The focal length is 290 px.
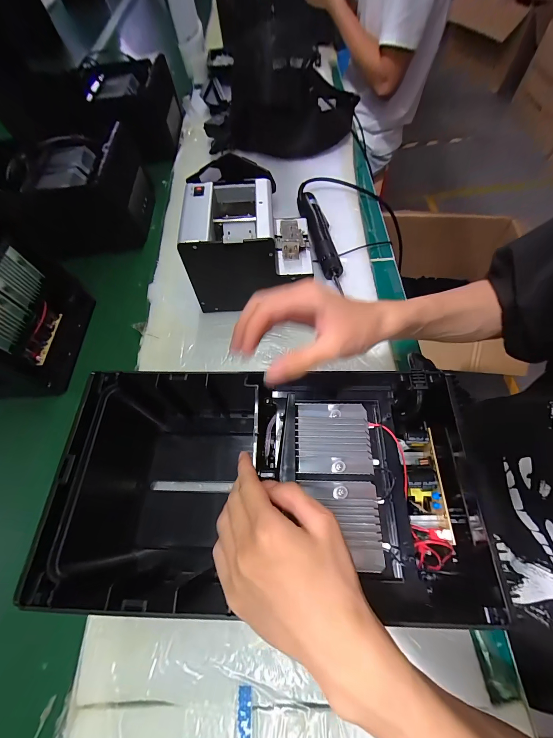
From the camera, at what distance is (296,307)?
232 mm

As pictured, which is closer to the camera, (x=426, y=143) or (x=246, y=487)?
(x=246, y=487)

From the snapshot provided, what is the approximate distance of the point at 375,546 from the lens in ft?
0.825

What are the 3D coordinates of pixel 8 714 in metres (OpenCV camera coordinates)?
(-0.778, 1.002, 0.855)

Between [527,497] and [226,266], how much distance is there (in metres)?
0.419

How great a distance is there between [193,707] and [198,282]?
47.3cm

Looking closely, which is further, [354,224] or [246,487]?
[354,224]

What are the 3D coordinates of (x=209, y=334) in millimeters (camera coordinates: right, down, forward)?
(-109, -56, 476)

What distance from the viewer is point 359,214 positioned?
57.6 cm

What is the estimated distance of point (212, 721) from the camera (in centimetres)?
27.3

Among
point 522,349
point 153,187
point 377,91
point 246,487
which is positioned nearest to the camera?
point 246,487

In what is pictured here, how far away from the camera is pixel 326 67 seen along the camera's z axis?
0.902 metres

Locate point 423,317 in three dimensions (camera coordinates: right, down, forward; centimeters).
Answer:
(13.8, -4.9, 27.7)

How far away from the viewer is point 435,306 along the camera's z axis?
28.4 cm

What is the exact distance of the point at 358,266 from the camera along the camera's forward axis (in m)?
0.533

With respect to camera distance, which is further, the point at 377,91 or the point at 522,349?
the point at 377,91

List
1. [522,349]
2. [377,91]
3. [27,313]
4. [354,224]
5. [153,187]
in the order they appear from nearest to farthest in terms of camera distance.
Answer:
[522,349] < [27,313] < [354,224] < [153,187] < [377,91]

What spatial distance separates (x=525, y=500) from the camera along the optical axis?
27.3cm

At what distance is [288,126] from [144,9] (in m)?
1.822

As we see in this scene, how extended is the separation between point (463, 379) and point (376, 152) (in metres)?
0.887

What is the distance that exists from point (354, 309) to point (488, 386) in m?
1.132

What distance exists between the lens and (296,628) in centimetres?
17.5

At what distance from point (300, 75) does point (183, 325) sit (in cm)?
53.3
